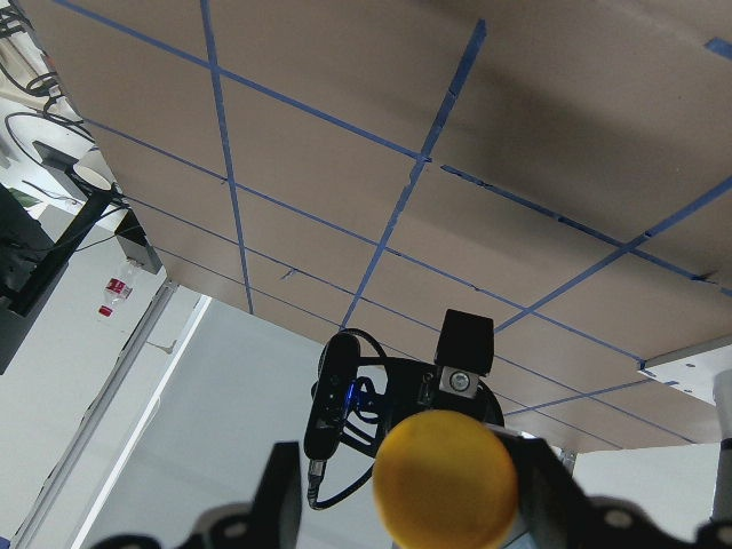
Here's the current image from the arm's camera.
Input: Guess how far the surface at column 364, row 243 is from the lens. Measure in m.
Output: Around 0.800 metres.
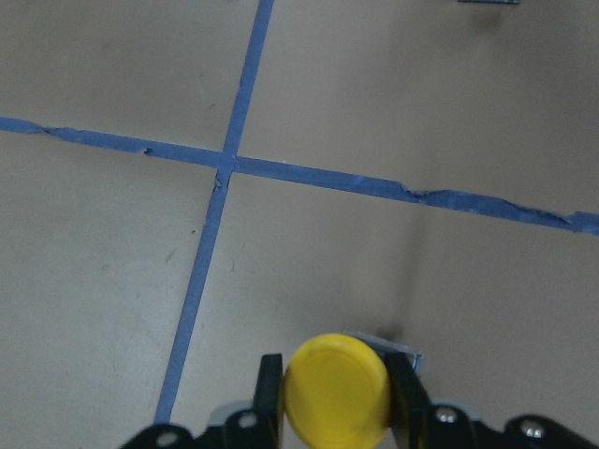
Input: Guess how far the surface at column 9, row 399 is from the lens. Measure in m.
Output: Around 0.287 metres.
